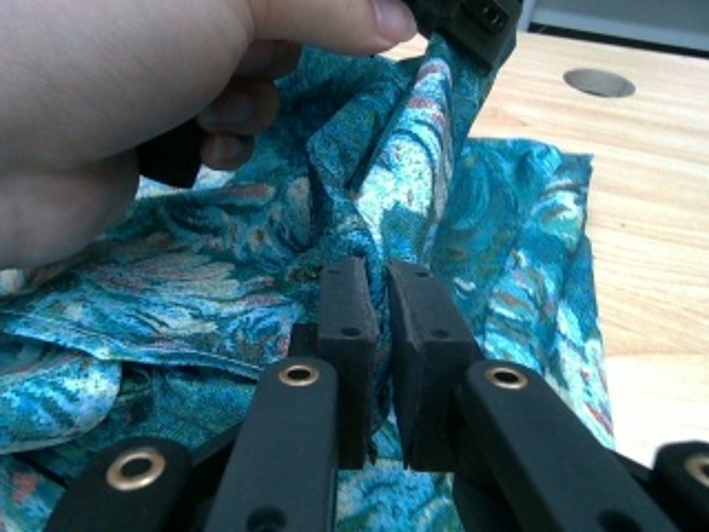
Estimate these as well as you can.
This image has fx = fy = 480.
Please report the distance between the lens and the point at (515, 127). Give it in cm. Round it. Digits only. 31
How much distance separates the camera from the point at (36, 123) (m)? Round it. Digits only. 0.08
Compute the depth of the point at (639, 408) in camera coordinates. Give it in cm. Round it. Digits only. 17
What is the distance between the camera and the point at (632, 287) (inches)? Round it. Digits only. 8
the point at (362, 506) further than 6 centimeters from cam Yes.
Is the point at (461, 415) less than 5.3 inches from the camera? Yes.
